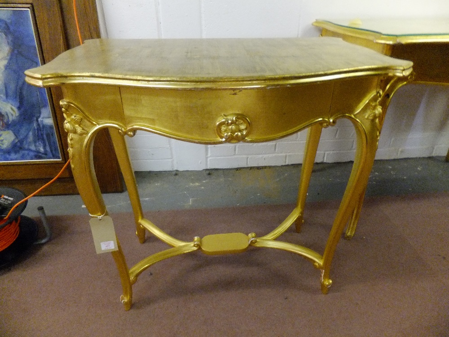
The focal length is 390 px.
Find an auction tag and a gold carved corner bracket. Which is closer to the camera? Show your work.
Auction tag: at (103, 234), depth ≈ 100.0 cm
Gold carved corner bracket: at (72, 123), depth ≈ 86.7 cm
Compare the depths: 86.7 < 100.0
Closer to the camera: gold carved corner bracket
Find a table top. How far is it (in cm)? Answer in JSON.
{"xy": [213, 61], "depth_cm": 88.7}
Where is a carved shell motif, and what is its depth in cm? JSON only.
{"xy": [233, 128], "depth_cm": 85.6}
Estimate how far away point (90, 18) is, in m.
1.422
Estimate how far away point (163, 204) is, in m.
1.705
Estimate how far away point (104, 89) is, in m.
0.837
